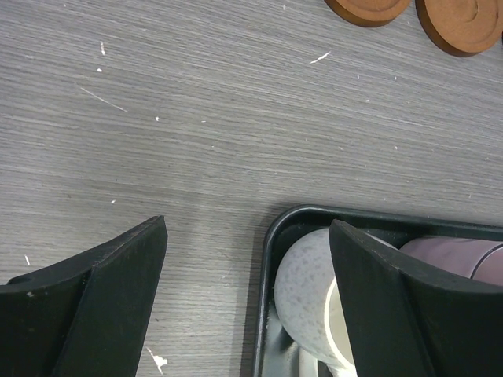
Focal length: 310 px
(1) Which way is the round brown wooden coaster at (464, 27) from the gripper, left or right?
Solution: right
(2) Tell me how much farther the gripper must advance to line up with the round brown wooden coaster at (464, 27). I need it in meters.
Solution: 0.255
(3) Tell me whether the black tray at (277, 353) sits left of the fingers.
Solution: no
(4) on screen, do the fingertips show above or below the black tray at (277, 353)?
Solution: above
